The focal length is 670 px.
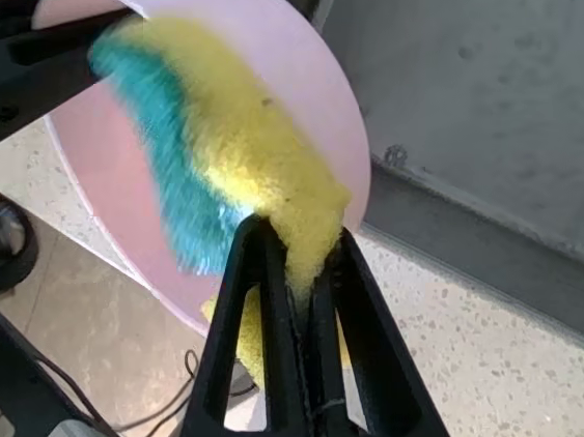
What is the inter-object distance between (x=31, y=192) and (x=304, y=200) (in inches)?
15.52

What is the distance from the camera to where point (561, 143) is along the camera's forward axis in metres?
0.53

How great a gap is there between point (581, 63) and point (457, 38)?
0.308ft

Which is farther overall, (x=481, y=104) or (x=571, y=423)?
(x=481, y=104)

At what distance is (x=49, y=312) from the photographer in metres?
1.63

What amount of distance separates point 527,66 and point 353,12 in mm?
153

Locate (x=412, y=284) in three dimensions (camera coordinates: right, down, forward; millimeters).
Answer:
(63, 36, 363)

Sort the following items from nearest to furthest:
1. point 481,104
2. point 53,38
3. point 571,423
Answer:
point 53,38, point 571,423, point 481,104

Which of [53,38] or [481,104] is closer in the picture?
[53,38]

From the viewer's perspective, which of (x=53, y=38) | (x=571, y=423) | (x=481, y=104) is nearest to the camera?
(x=53, y=38)

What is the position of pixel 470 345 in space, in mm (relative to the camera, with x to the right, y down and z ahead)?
(91, 66, 352)

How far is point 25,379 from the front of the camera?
501mm

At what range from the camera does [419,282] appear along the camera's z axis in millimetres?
361

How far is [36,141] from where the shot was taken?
46.9 cm

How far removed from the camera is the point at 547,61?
53.1cm

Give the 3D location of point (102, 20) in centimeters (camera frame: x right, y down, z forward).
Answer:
(-6.2, -6.4, 21.6)

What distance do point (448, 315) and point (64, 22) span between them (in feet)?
0.78

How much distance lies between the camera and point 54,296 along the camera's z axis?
1.62 meters

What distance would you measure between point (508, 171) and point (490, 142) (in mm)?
27

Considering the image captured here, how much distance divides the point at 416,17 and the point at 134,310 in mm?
1116

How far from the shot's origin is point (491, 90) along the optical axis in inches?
21.60

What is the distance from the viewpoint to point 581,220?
1.714 feet

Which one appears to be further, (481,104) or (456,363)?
(481,104)
